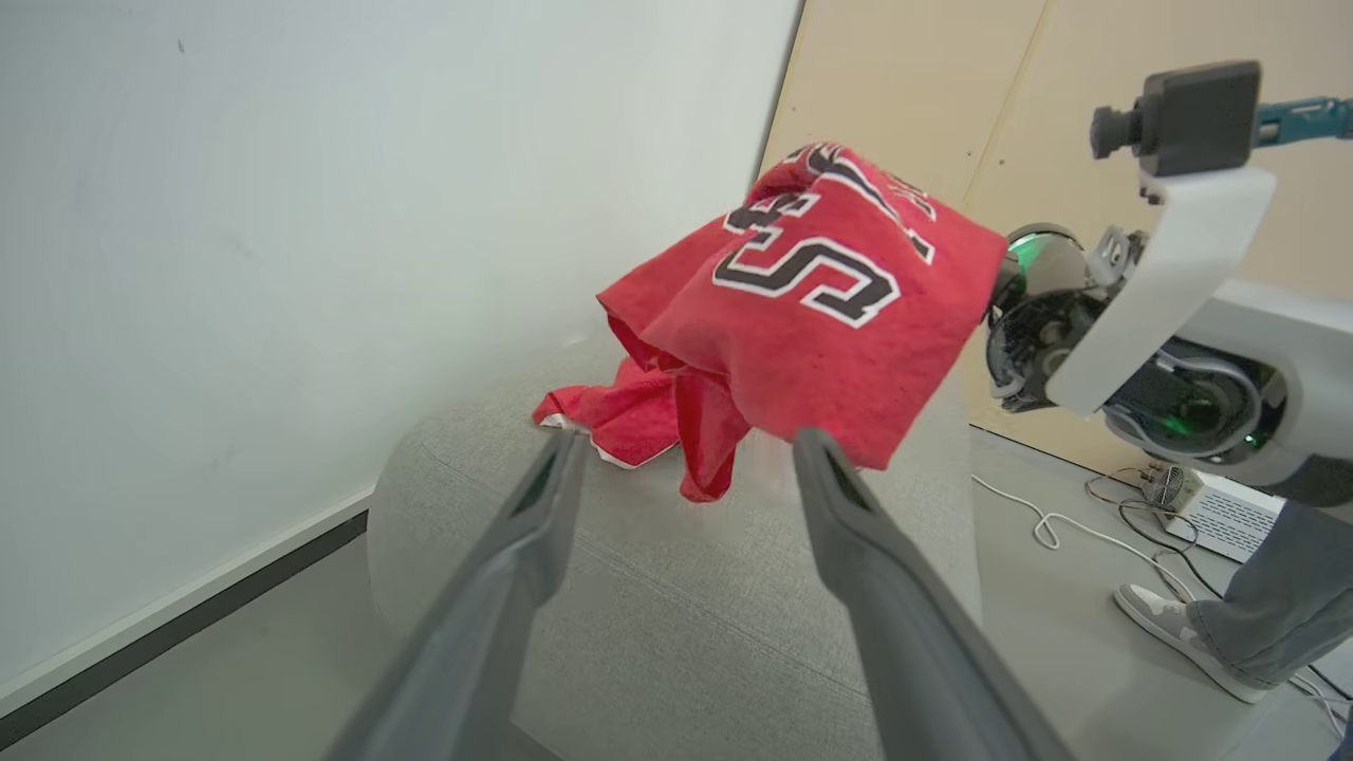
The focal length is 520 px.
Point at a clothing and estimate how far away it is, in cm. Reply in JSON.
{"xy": [805, 310], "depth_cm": 16.0}
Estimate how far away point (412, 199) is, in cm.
61.9
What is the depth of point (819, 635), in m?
0.365
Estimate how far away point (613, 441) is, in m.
0.433
